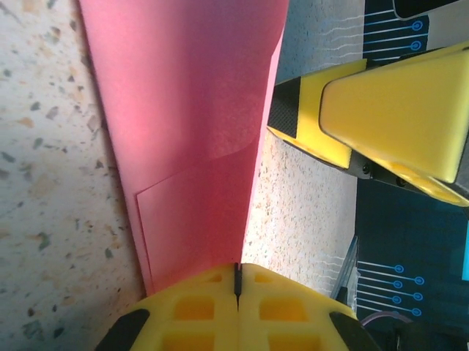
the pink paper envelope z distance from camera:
0.08 m.
